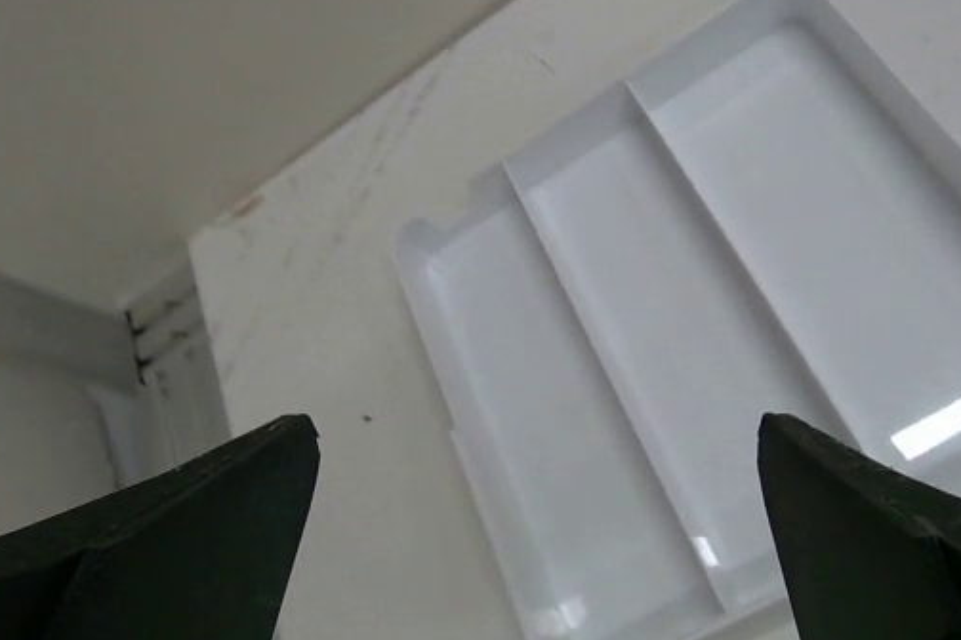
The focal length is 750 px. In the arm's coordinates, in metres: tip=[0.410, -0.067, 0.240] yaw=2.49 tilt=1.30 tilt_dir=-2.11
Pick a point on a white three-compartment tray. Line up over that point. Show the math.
White three-compartment tray: pixel (813, 244)
Spot straight below the gripper: (739, 552)
Gap right in the picture ≈ 0.051 m
Gap up in the picture ≈ 0.142 m
Picture right, in the arm's axes = (cos(yaw), sin(yaw)) = (cos(2.49), sin(2.49)) = (-0.795, 0.606)
Picture up, in the arm's axes = (-sin(yaw), cos(yaw)) = (-0.606, -0.795)
Move = gap right · picture right + gap up · picture up = 0.051 · (-0.795, 0.606) + 0.142 · (-0.606, -0.795) = (-0.127, -0.082) m
Goal = tip + move = (0.410, -0.067) + (-0.127, -0.082) = (0.283, -0.149) m
Distance to move = √((-0.127)² + (-0.082)²) = 0.151 m
Lined up before the move (within 0.02 m)? 0.151 ≥ 0.02, so no
